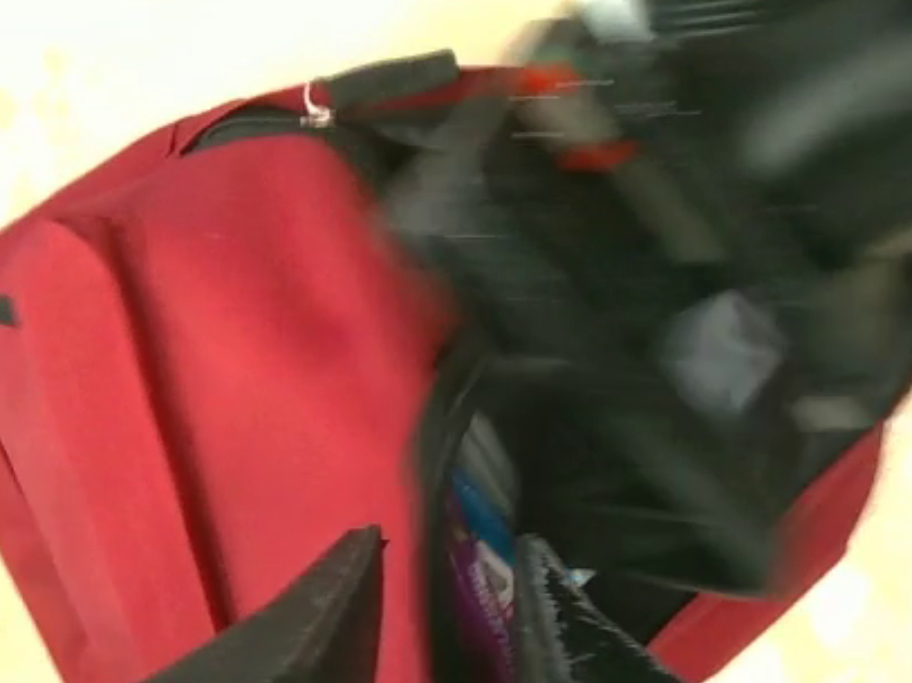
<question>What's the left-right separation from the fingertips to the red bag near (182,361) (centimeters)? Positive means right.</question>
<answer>-9.5</answer>
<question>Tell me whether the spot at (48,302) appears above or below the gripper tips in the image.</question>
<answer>above</answer>
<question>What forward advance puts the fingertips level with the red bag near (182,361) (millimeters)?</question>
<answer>125</answer>
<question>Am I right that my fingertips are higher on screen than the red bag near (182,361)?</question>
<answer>no</answer>
